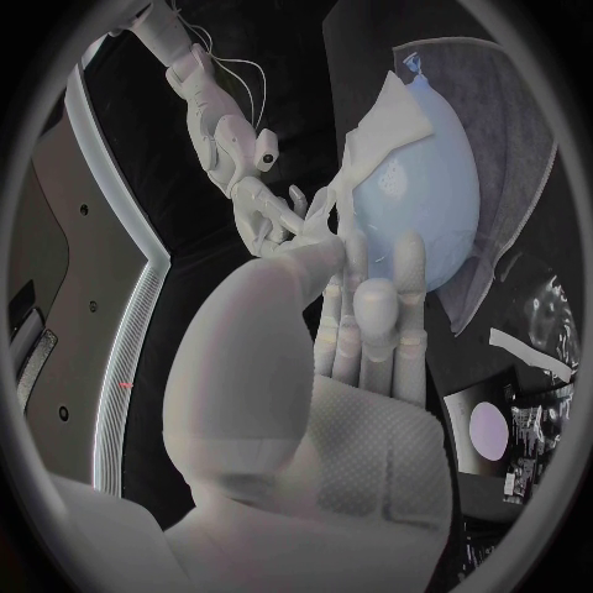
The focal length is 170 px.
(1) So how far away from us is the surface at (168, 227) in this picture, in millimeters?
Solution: 1202 mm
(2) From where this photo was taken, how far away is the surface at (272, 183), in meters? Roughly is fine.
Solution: 1.07 m
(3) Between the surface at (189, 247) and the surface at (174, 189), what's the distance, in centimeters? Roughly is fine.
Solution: 47 cm
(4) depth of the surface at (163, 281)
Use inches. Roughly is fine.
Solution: 52 in
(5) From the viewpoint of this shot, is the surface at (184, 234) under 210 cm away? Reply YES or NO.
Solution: YES
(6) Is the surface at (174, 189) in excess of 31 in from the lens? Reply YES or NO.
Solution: YES
